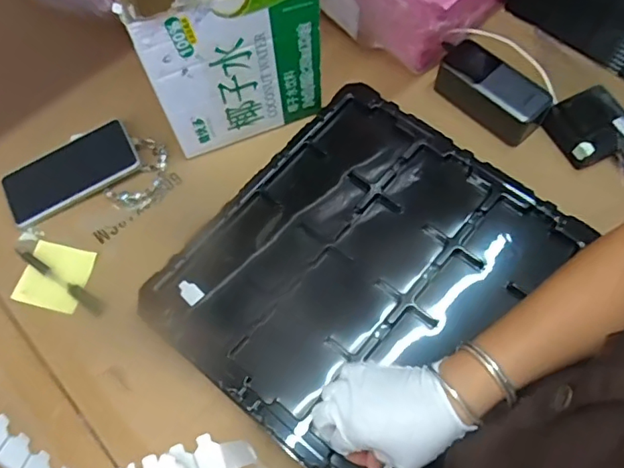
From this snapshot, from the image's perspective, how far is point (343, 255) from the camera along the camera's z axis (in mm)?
563

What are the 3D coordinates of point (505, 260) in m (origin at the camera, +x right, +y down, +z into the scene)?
(0.203, 0.029, 0.553)

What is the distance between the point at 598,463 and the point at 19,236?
61.6 cm

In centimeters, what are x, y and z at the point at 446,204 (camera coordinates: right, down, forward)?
(14.8, -3.2, 58.8)

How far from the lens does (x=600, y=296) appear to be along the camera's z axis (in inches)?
15.74

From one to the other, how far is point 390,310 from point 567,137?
0.303m

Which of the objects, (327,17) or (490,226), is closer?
(490,226)

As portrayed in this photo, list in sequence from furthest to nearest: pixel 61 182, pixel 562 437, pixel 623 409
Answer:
1. pixel 61 182
2. pixel 562 437
3. pixel 623 409

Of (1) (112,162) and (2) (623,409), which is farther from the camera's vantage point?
(1) (112,162)

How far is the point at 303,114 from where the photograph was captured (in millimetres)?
669

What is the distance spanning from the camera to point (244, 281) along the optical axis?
560 millimetres

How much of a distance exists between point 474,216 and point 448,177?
56mm

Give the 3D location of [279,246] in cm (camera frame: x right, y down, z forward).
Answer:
(-3.5, 1.4, 56.6)

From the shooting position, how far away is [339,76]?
744 millimetres

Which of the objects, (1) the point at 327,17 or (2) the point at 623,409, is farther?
(1) the point at 327,17

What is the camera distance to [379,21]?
2.189 feet

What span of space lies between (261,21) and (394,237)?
258mm

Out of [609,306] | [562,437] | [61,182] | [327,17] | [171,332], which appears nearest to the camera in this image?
[562,437]

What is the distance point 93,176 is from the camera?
638 millimetres

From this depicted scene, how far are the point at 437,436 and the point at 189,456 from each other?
0.641ft

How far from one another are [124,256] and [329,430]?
1.045ft

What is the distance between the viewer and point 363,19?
0.678 m

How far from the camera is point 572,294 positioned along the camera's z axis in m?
0.417
